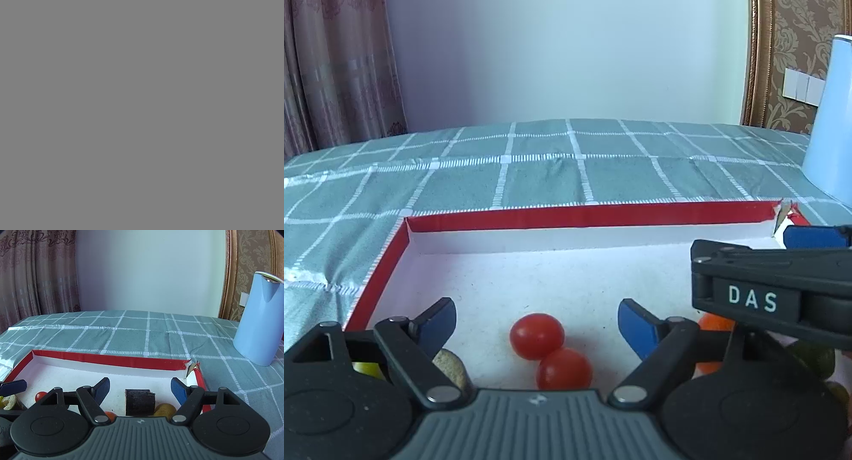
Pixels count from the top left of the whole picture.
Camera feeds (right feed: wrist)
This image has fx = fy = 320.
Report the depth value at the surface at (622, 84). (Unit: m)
0.937
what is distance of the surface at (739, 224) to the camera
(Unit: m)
0.244
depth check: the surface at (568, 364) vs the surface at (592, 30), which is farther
surface at (592, 30)
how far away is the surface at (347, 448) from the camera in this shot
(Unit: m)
0.036
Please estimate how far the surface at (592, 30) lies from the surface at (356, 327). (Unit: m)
1.000
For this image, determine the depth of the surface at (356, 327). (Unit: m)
0.143
